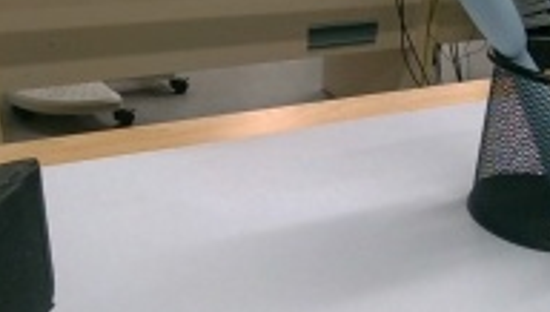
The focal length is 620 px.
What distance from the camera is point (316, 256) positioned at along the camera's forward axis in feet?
1.091

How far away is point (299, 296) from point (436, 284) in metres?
0.070

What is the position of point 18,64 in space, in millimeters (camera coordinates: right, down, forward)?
(-574, -206, 1391)

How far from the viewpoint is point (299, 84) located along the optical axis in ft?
7.837

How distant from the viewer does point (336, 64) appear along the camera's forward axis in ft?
7.320

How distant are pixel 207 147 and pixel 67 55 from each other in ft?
3.555

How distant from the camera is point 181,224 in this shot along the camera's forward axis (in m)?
0.357

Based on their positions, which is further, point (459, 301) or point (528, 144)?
point (528, 144)

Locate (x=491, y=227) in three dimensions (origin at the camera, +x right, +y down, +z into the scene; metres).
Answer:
(0.124, 0.041, 0.355)

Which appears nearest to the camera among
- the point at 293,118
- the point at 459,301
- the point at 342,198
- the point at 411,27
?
the point at 459,301

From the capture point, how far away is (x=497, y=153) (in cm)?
34.2

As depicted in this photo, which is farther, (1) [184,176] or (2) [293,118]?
(2) [293,118]

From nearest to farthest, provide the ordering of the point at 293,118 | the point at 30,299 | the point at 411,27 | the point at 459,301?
the point at 30,299
the point at 459,301
the point at 293,118
the point at 411,27

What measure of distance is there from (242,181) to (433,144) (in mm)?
154

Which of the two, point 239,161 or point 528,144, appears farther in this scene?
point 239,161

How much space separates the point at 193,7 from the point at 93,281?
1253 mm

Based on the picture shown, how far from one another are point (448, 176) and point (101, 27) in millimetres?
1171

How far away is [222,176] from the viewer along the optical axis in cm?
41.1

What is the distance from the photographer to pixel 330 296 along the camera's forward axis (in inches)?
11.86

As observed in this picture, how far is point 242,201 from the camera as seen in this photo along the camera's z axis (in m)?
0.383

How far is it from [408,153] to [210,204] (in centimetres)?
15.7

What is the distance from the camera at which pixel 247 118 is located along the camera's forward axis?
556 mm

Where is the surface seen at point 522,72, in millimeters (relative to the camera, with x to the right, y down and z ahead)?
(124, -42, 308)
